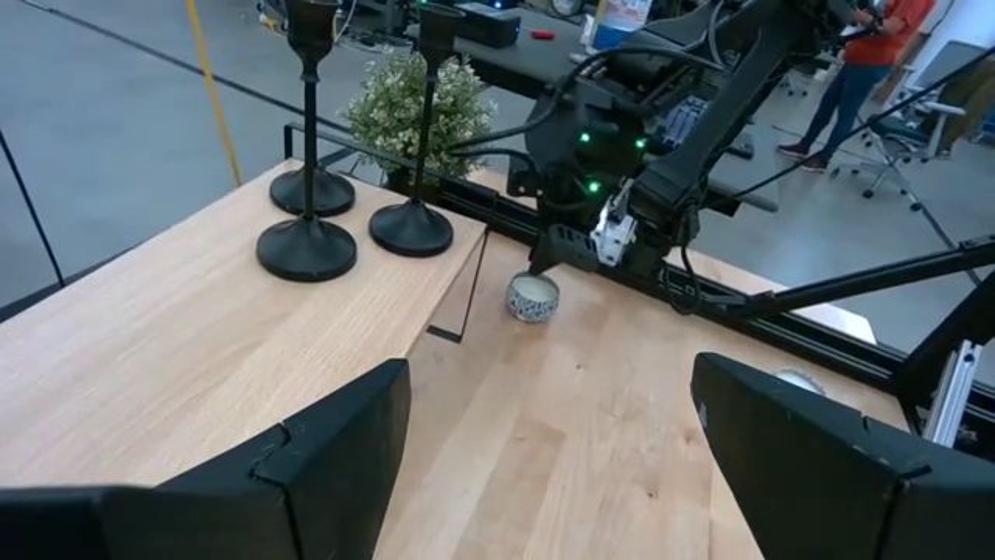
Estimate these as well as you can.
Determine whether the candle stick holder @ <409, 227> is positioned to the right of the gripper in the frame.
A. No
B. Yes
A.
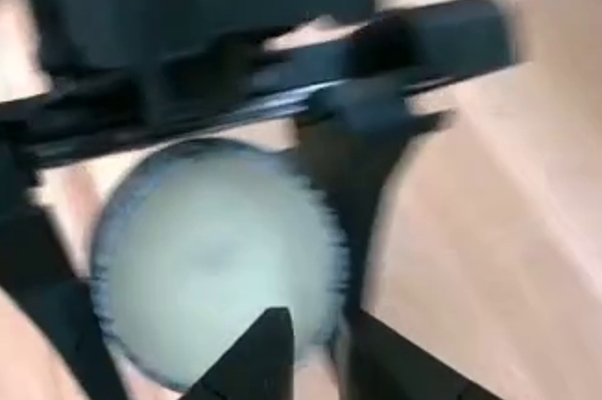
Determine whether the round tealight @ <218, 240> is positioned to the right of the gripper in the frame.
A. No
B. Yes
A.
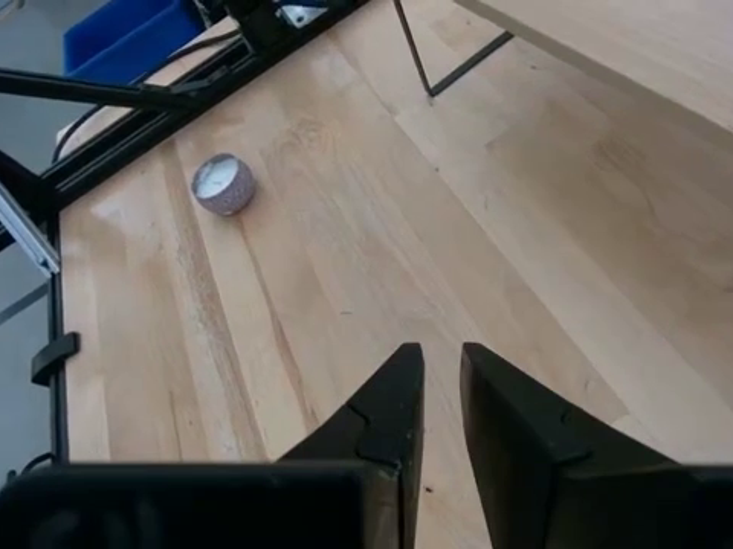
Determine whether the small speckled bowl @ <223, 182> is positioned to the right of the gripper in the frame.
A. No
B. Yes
A.
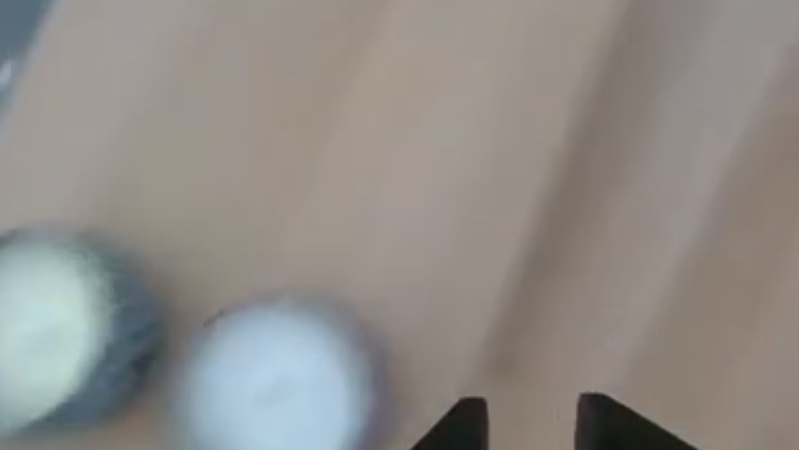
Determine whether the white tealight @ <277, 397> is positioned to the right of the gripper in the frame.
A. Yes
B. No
B.
